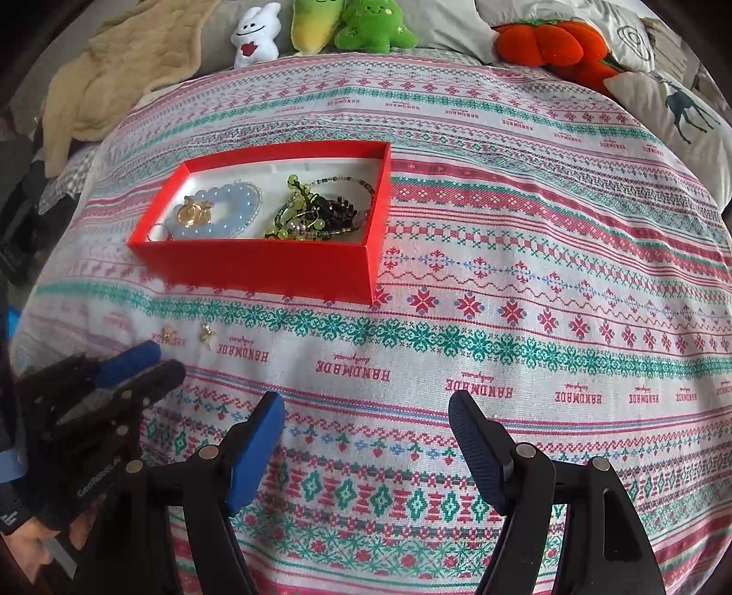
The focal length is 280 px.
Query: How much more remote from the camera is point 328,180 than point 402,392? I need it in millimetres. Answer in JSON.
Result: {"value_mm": 22}
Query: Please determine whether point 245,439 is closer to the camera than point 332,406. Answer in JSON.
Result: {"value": true}
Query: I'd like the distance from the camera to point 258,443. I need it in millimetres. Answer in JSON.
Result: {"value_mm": 84}
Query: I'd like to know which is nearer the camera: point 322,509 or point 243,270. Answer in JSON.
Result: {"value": "point 322,509"}
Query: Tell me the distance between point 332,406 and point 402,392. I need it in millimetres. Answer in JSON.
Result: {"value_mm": 39}
